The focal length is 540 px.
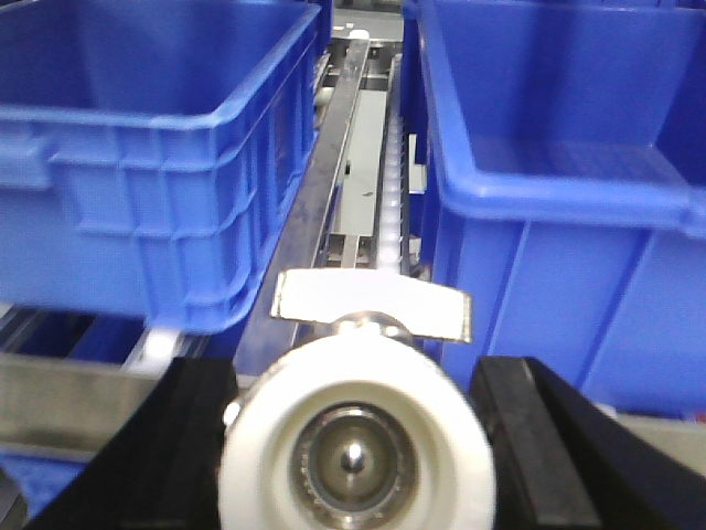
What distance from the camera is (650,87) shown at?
653 millimetres

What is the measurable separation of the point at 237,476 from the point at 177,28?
669mm

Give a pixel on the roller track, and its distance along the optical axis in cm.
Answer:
(392, 188), 63.3 cm

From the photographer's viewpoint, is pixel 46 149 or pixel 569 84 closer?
pixel 46 149

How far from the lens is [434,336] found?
139 millimetres

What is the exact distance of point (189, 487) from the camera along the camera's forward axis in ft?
0.246

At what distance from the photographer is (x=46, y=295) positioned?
0.406 metres

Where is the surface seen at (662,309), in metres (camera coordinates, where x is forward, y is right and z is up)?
(0.323, 0.183, -0.038)

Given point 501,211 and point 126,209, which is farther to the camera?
point 126,209

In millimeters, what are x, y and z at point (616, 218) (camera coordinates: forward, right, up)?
(274, 132, 14)

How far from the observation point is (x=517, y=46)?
2.159 ft

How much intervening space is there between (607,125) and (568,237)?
0.463 metres

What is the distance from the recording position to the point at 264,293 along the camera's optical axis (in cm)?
45.5

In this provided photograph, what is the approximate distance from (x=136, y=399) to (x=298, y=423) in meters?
0.337

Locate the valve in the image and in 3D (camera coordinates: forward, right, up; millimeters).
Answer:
(353,453), at (97, 0, -37)

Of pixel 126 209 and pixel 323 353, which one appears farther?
pixel 126 209

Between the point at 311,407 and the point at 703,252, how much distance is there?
27.4 centimetres

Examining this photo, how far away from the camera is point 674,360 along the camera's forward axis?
34.7 cm

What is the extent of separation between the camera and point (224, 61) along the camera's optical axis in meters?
0.659
